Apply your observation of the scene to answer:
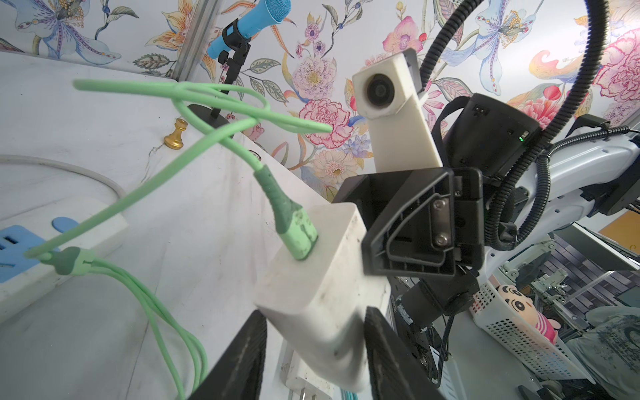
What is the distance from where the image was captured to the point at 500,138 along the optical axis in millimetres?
180

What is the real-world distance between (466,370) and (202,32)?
979 millimetres

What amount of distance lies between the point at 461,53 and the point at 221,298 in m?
0.714

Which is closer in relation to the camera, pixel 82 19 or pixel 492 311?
pixel 82 19

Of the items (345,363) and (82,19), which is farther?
(82,19)

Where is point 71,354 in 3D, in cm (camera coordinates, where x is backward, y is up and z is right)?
(-14.9, -10.0, -16.4)

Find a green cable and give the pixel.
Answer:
(221,138)

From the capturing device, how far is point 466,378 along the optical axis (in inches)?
16.52

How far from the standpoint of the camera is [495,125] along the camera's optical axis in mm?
181

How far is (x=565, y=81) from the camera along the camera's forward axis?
547 mm

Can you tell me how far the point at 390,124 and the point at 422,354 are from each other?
0.385 meters

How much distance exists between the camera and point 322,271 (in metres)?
0.076

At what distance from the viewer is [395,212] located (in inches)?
4.26

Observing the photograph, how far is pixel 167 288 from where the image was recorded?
0.217 metres

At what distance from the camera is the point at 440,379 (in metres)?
0.355

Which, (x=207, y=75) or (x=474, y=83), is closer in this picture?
(x=474, y=83)

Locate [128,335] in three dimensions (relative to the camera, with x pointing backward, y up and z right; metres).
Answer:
(-0.175, -0.103, -0.147)

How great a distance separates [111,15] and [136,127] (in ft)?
0.855
